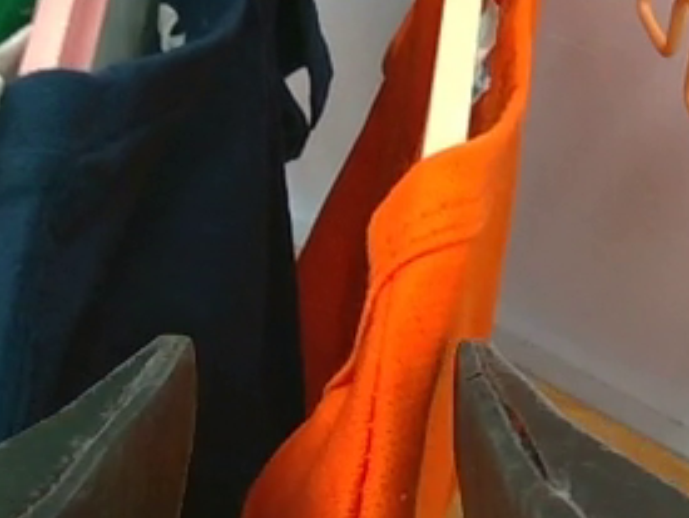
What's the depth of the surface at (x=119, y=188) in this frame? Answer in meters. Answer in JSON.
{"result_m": 0.184}
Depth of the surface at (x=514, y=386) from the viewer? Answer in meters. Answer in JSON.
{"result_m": 0.122}
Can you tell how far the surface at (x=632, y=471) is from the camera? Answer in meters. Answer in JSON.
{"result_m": 0.094}
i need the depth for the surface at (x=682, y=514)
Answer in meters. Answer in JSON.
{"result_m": 0.083}
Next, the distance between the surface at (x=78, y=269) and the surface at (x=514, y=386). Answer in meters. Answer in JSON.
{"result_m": 0.085}
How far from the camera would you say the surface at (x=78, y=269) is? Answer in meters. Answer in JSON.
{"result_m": 0.171}
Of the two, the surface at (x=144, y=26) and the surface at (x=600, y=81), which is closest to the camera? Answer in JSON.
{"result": "surface at (x=144, y=26)"}
